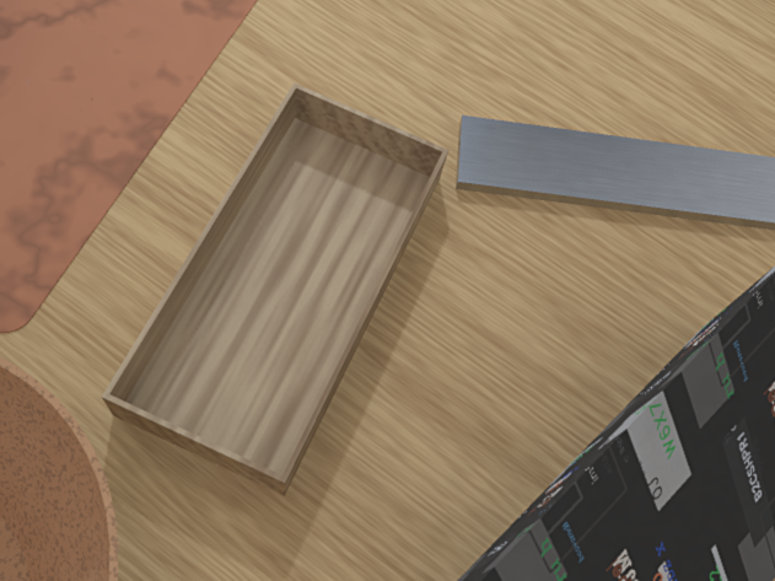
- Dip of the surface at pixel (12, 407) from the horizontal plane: 61°
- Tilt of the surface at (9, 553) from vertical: 90°
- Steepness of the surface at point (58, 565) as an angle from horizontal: 53°
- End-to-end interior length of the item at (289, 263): 124 mm
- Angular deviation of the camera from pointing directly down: 24°
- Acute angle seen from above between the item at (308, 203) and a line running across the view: 66°
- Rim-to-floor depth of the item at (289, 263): 18 mm
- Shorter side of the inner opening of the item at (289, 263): 56 mm
